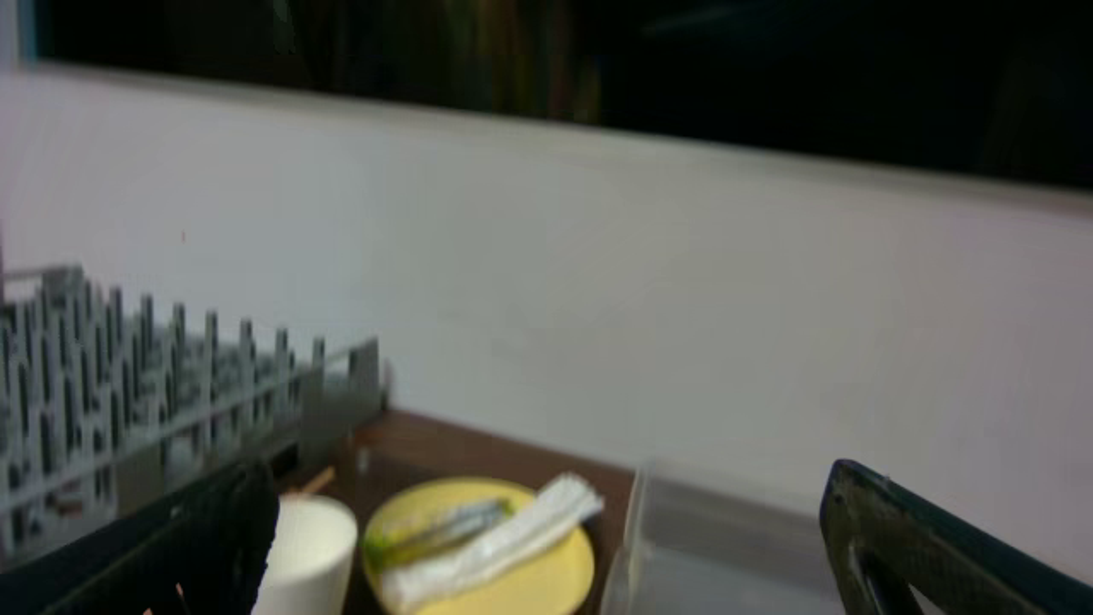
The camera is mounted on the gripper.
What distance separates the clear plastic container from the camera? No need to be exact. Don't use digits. fifty-two centimetres
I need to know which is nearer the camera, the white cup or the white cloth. the white cup
